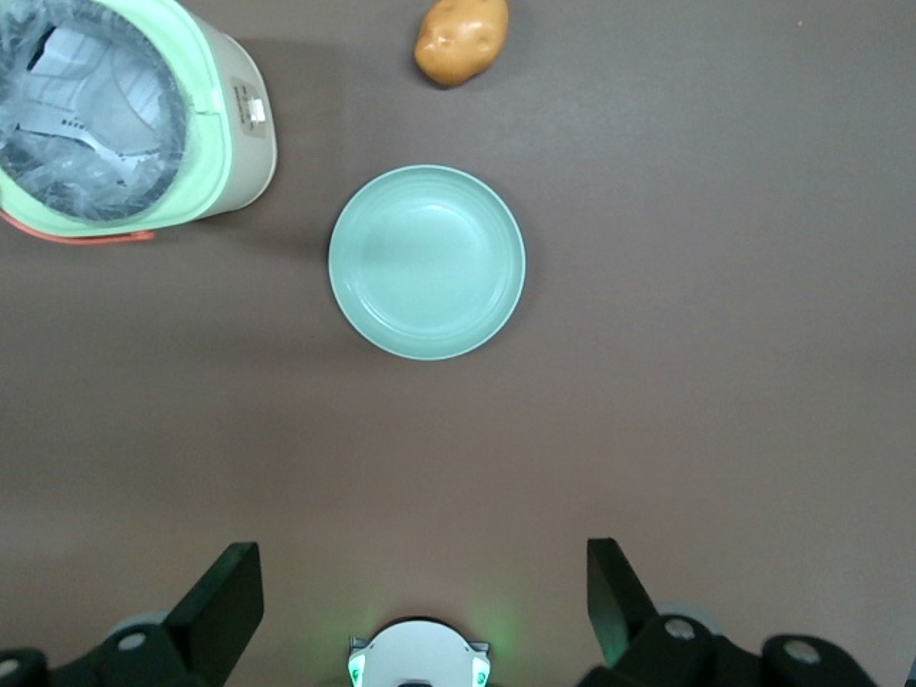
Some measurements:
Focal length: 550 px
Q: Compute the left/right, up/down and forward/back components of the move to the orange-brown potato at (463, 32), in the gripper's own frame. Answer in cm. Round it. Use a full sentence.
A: Measured from the fingertips in the tool frame, the orange-brown potato at (463, 32) lies 1 cm to the right, 28 cm up and 35 cm forward.
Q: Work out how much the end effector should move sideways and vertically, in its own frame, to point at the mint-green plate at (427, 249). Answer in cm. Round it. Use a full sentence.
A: The in-plane displacement from the gripper axis to the mint-green plate at (427, 249) amounts to 3 cm to the left and 10 cm up.
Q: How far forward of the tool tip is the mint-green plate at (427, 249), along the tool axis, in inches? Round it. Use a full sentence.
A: Moving straight along its axis, the tool tip reaches the level of the mint-green plate at (427, 249) after 17 in.
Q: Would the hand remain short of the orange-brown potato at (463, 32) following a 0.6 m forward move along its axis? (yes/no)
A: no
